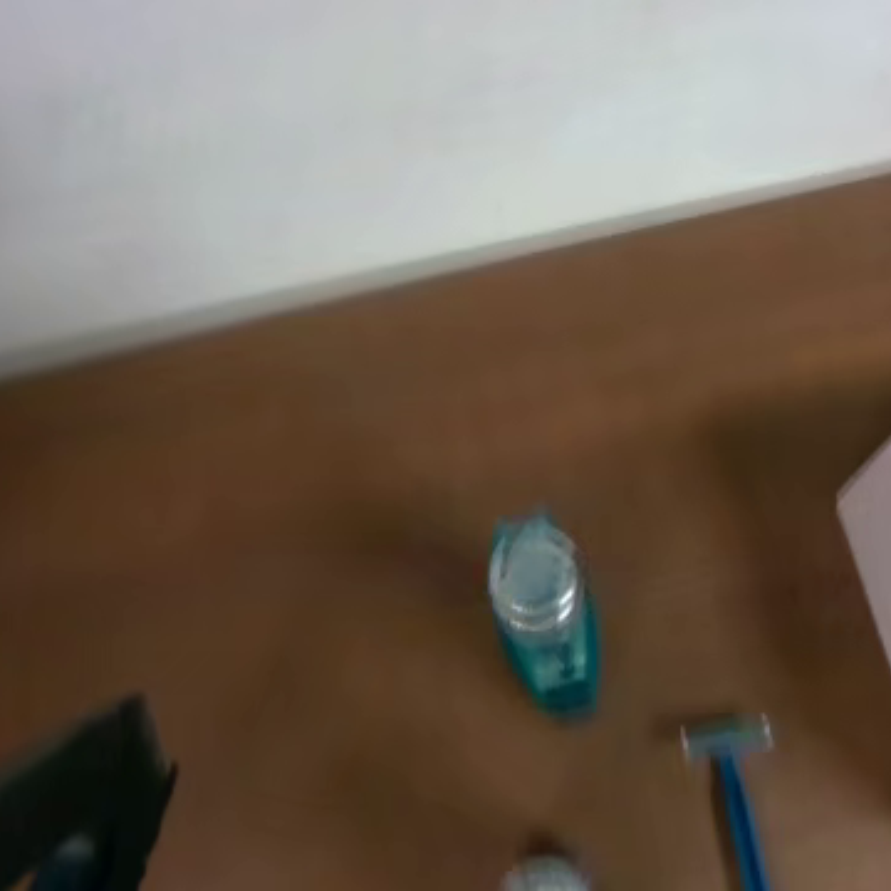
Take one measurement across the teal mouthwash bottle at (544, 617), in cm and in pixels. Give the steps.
Actual size ≈ 3.3 cm
Endpoints: (501, 631), (589, 604)
Size in pixels = √((589 − 501)² + (631 − 604)²) = 92 px
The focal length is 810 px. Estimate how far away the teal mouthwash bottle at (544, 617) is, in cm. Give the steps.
Distance = focal length × actual size ÷ size in pixels = 810 × 3.3 ÷ 92 = 29.1 cm
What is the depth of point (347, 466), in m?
0.478
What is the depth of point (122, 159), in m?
0.403
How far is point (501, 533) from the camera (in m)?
0.457
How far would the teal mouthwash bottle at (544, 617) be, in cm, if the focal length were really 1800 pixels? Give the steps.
Distance = focal length × actual size ÷ size in pixels = 1800 × 3.3 ÷ 92 = 64.6 cm
